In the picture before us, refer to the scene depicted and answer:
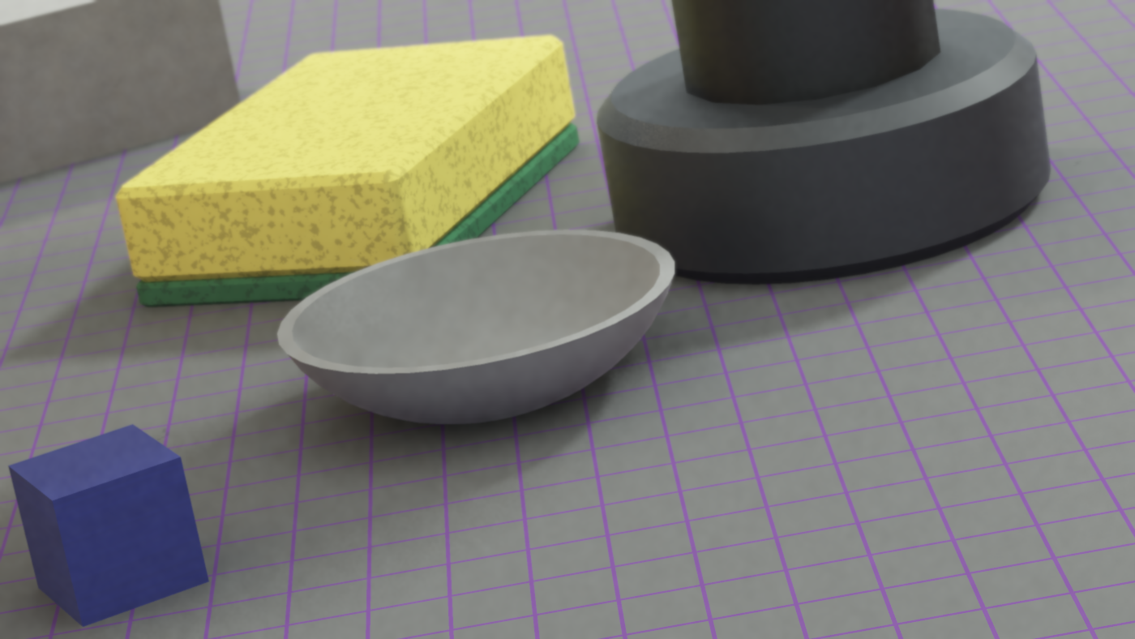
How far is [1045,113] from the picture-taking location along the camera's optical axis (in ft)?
2.464

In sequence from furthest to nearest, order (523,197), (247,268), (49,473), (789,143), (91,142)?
(91,142) > (523,197) > (247,268) > (789,143) > (49,473)

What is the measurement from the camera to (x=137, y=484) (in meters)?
0.553

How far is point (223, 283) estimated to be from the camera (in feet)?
2.351

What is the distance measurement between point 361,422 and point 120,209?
118mm

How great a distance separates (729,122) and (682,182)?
0.053ft

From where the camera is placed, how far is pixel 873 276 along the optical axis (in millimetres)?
660

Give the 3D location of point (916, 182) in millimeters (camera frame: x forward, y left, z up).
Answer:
(655, -73, 29)

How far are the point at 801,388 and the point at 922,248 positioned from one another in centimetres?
6.8

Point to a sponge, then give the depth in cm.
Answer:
[348,169], 70.0 cm

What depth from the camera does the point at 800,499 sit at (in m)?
0.553

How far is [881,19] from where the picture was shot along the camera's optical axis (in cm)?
66.6

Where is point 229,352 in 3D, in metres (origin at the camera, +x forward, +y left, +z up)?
(0.686, 0.074, -0.007)

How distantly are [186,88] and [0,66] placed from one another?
0.053 m

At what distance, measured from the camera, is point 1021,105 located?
0.671 metres

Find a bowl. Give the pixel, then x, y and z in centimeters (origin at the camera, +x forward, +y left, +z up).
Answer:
(480, 322), at (65.7, 1.8, -0.1)

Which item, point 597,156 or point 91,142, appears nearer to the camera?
point 597,156

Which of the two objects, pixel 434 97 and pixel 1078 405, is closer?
pixel 1078 405

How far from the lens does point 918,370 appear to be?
0.603m
